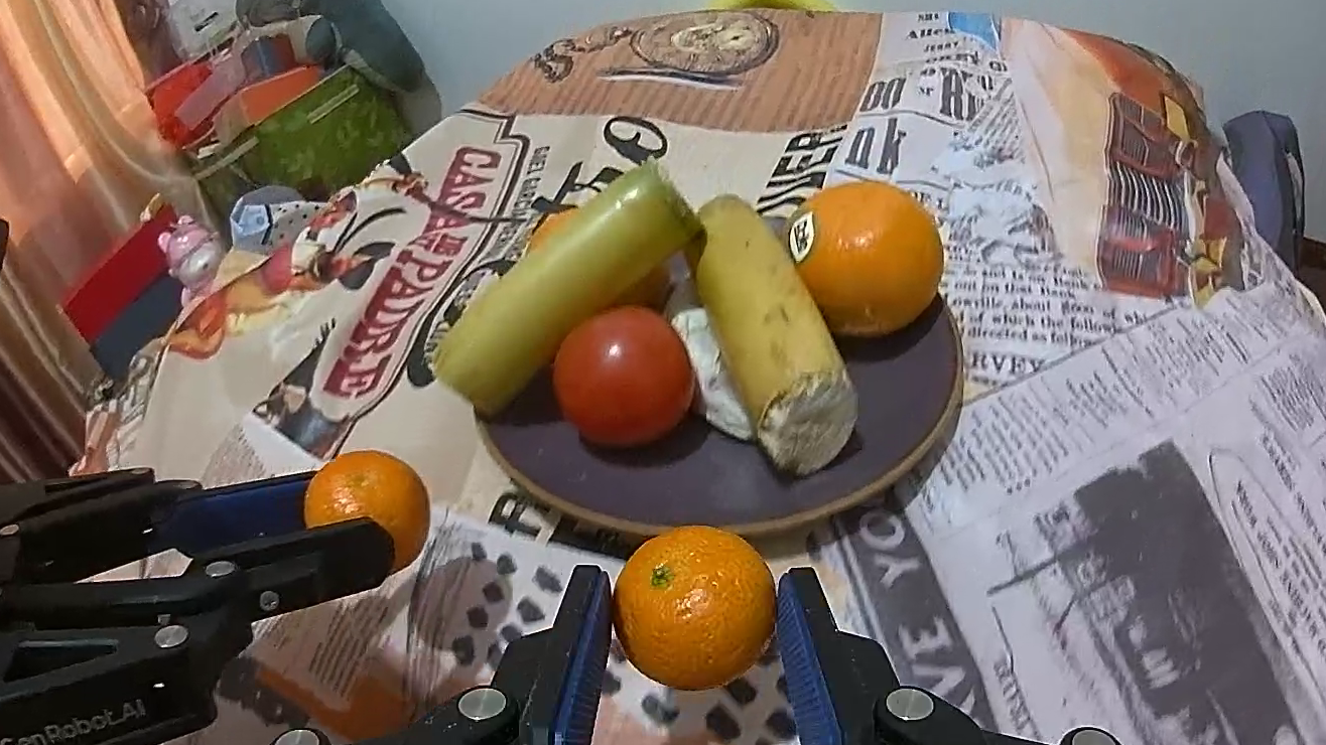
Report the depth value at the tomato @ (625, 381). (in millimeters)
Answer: Roughly 199 millimeters.
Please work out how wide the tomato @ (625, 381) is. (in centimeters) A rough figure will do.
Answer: Approximately 5 centimeters.
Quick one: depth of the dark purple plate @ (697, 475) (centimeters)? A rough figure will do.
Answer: Roughly 21 centimeters from the viewpoint.
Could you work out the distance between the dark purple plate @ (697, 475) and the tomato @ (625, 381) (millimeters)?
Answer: The distance is about 42 millimeters.
